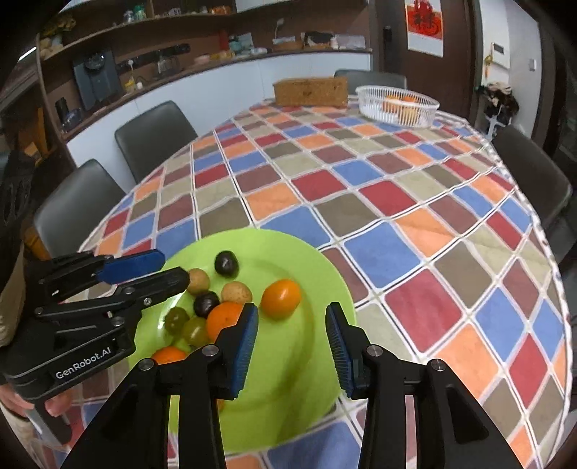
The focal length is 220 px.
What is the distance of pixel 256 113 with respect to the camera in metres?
0.671

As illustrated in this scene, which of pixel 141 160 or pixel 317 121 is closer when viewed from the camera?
pixel 317 121

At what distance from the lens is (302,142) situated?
436 mm

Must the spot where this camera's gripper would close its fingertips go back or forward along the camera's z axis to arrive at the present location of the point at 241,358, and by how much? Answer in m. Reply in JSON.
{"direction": "back", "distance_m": 0.052}

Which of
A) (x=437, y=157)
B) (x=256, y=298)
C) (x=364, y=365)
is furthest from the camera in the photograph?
(x=437, y=157)

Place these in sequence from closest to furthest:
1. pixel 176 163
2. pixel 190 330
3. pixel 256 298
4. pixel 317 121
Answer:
pixel 190 330
pixel 256 298
pixel 176 163
pixel 317 121

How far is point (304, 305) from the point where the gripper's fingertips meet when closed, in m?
0.065

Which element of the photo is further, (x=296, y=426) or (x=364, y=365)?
(x=296, y=426)

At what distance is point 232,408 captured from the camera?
137mm

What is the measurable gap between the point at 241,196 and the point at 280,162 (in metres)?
0.110

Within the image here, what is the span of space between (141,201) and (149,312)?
0.300m

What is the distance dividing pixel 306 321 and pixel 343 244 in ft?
0.329

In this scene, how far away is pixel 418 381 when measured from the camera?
0.204ft

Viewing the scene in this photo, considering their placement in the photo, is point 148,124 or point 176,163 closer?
point 176,163

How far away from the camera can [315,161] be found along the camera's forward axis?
374mm

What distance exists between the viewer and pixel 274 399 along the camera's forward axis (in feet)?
0.458

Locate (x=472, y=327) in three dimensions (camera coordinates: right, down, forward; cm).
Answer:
(17.9, 7.7, 15.6)

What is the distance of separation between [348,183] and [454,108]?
2.144 meters

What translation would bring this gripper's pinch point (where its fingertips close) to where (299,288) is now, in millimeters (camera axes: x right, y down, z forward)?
(5, -2, 64)

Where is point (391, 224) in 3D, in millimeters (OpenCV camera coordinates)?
(123, -30, 254)

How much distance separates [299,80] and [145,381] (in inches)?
33.27

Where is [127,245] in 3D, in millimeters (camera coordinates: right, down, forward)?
(-271, -5, 295)

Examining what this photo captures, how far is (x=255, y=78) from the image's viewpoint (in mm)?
1382

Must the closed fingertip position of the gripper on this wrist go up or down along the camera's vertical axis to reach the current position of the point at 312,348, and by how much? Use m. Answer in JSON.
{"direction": "down", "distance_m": 0.042}

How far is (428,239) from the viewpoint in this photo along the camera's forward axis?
0.765ft

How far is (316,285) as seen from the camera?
197mm
